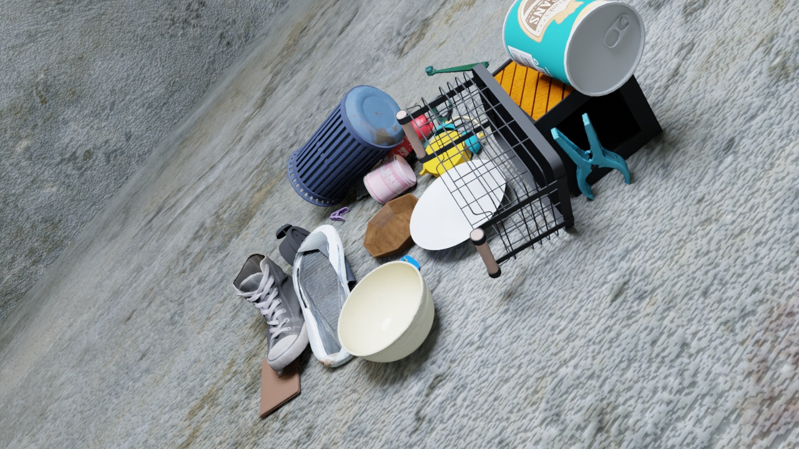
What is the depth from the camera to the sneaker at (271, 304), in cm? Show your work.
Edges: (250, 255), (296, 358)
Actual span parallel to the image plane ≈ 19.5 cm
Apparent span = √((296 − 250)² + (358 − 255)²) = 113 px
Focal length ≈ 570 px
Distance from the camera = focal length × actual span / apparent span = 570 × 19.5 / 113 = 98.4 cm
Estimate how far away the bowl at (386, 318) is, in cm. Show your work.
Edges: (390, 261), (390, 362)
Actual span parallel to the image plane ≈ 14.3 cm
Apparent span = 362 − 261 = 101 px
Distance from the camera = focal length × actual span / apparent span = 570 × 14.3 / 101 = 80.7 cm
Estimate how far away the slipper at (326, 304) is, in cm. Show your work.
Edges: (311, 231), (338, 366)
Actual span parallel to the image plane ≈ 23.2 cm
Apparent span = √((338 − 311)² + (366 − 231)²) = 138 px
Distance from the camera = focal length × actual span / apparent span = 570 × 23.2 / 138 = 95.8 cm
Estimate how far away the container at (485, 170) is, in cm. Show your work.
Edges: (422, 99), (524, 250)
Actual span parallel to the image plane ≈ 24.1 cm
Apparent span = √((524 − 422)² + (250 − 99)²) = 182 px
Distance from the camera = focal length × actual span / apparent span = 570 × 24.1 / 182 = 75.5 cm
